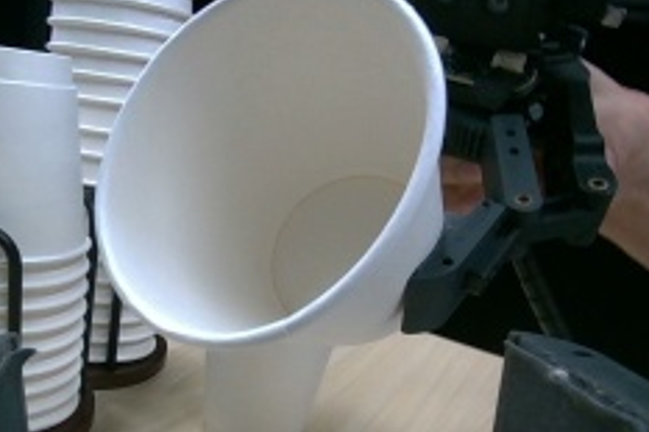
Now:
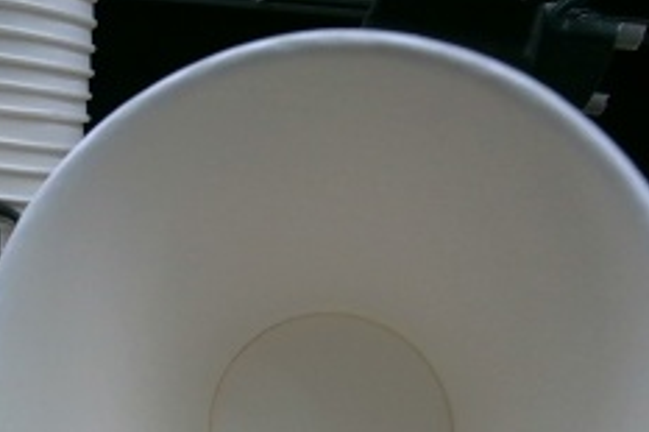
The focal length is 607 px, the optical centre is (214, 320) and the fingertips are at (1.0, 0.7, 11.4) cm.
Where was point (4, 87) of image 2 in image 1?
[109, 80]
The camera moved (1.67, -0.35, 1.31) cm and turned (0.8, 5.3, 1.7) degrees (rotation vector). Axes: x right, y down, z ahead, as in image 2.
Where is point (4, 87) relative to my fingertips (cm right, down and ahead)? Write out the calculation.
Match in image 1: (109, 80)
Lens distortion: small
Corrected for the turn = (109, 80) rotated by (-0.8, -5.3, -1.7) degrees = (44, 89)
Disparity in x = 44 - 4 = 40 px
Pixels from centre = 44 - 214 = -170 px
Depth = (focal length * move right - pixels from centre * move ahead) / disparity = (607 * 1.67 - (-170) * 1.31) / 40 = (1013.69 - (-222.7)) / 40 = 1236.39 / 40 = 30.9 cm
Right of the camera ≈ -10.8 cm
Down from the camera ≈ -11.9 cm
From the fingertips = (right, down, depth) - fingertips = (-10.8, -11.9, 30.9) - (1.0, 0.7, 11.4) = (-11.8, -12.6, 19.5) cm
Between the fingers? no
